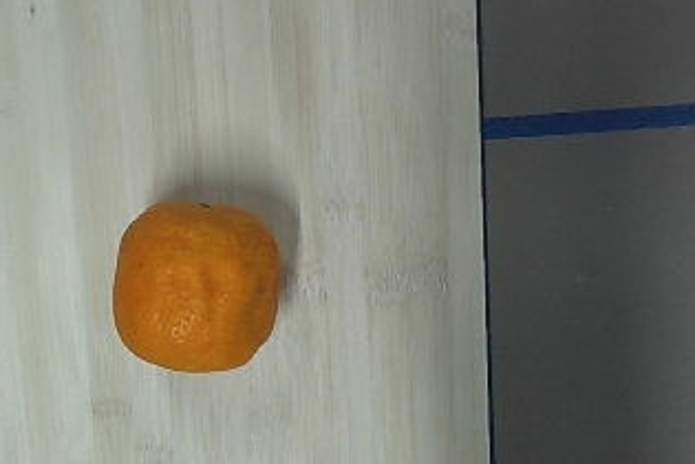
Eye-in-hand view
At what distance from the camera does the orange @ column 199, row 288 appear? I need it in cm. 41.1 cm
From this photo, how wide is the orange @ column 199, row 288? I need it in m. 0.070 m
